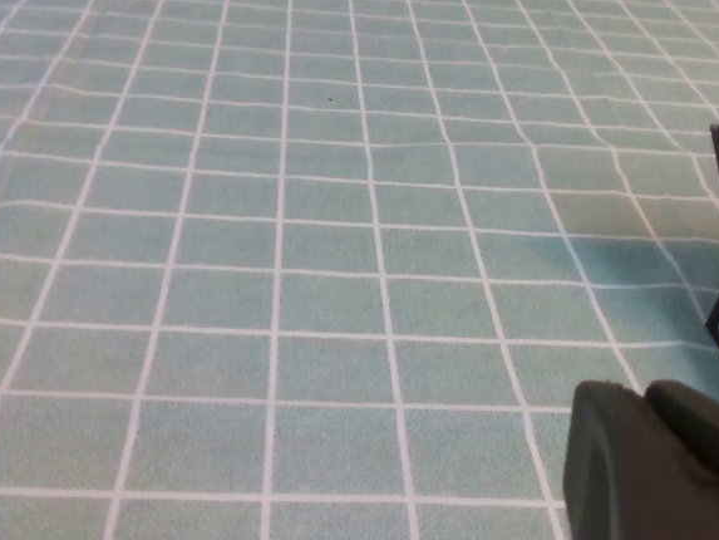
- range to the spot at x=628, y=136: 47.9 centimeters
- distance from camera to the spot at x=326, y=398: 28.7 centimeters
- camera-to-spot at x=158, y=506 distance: 24.4 centimeters
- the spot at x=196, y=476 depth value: 25.4 centimeters
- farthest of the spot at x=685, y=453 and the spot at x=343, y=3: the spot at x=343, y=3
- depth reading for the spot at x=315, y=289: 33.5 centimeters
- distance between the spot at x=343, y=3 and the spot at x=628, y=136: 25.9 centimeters
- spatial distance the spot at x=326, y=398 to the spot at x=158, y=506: 7.3 centimeters
